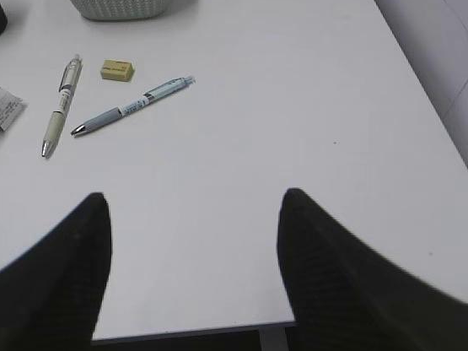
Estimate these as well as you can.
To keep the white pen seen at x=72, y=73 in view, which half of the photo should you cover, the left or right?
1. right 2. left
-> 1.
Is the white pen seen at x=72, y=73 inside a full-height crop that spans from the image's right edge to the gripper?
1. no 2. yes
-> 1.
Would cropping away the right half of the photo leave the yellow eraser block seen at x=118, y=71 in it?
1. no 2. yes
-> 2.
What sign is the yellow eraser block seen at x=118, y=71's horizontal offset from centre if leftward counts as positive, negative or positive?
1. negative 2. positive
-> 2.
